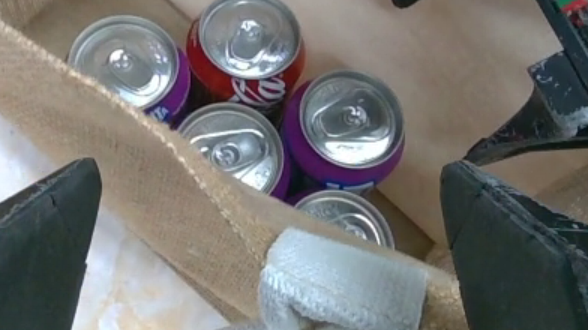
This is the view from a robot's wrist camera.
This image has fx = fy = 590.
<question>On the horizontal interval spanning the centers of the red Coca-Cola can at x=245, y=44 and the purple can at x=344, y=116, which end, right or left, is the red Coca-Cola can at x=245, y=44 at?</question>
<answer>left</answer>
<question>Poking the red Coca-Cola can at x=245, y=44 so it drifts away from the purple can at x=344, y=116: right or left side, as the camera sees it?</question>
<answer>right</answer>
<question>With image rows numbered from the top starting at zero, is the row number of the purple can at x=344, y=116 smaller than that of the red Coca-Cola can at x=245, y=44?</question>
<answer>no</answer>
